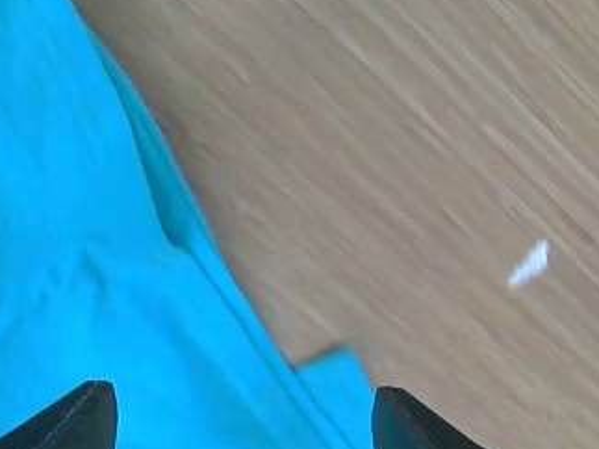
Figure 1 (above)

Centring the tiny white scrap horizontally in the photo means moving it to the left.
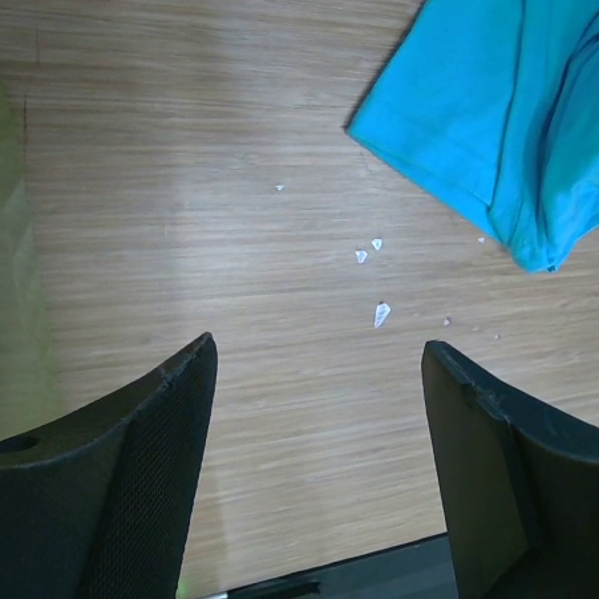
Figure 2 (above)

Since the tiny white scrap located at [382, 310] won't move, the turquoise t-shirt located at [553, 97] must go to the left in the image to meet it.
